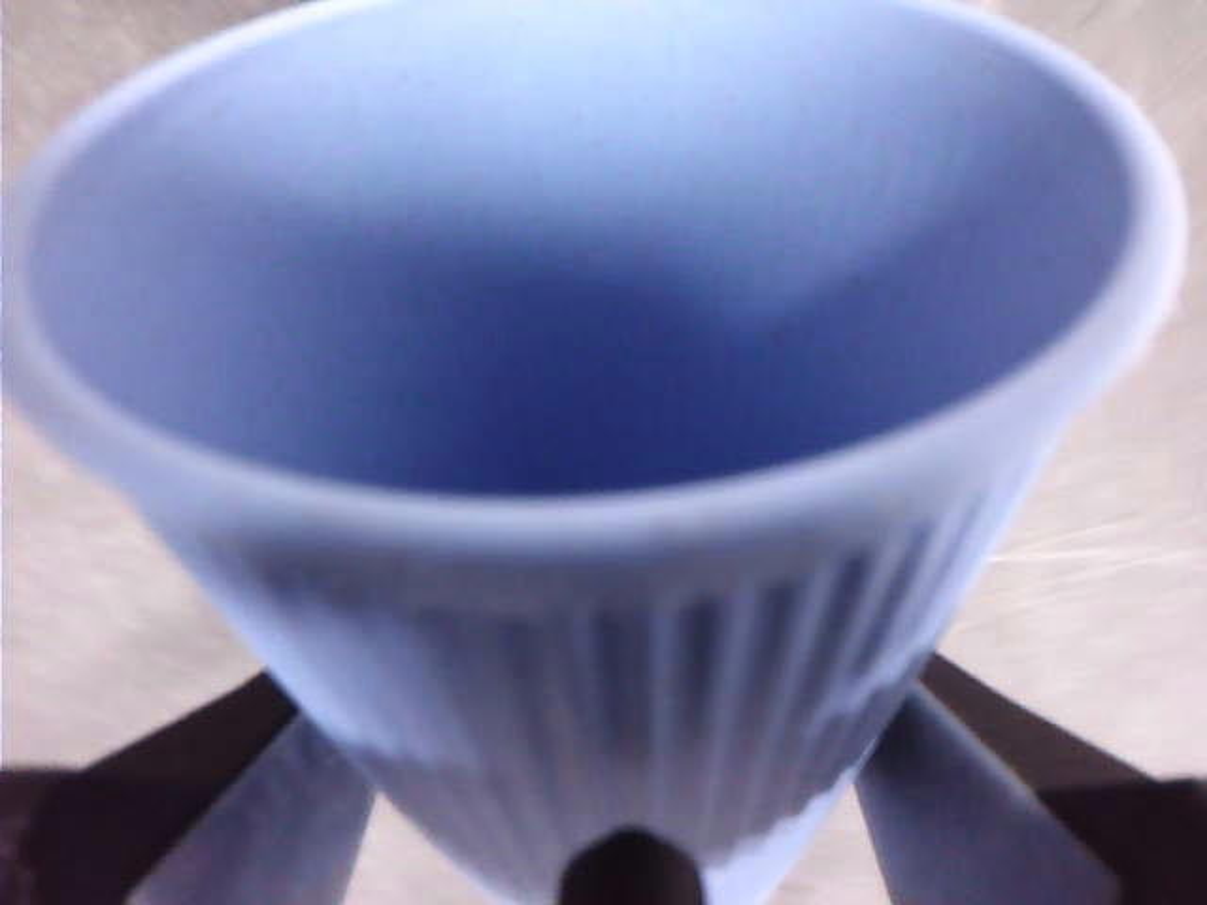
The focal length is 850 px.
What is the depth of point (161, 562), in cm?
18.0
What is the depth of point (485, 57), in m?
0.111
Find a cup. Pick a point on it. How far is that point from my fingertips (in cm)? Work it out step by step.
Where the fingertips would meet: at (617, 613), depth ~ 13.4 cm
Cup: at (589, 372), depth ~ 14.3 cm
Forward = object depth - fingertip depth = 14.3 - 13.4 = 0.9 cm
Right of the fingertips ~ -0.5 cm
Down from the fingertips ~ -3.9 cm
Straight-line distance = sqrt(forward**2 + right**2 + down**2) = sqrt(0.9**2 + (-0.5)**2 + (-3.9)**2) = 4.0 cm
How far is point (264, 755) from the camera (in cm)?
9.4
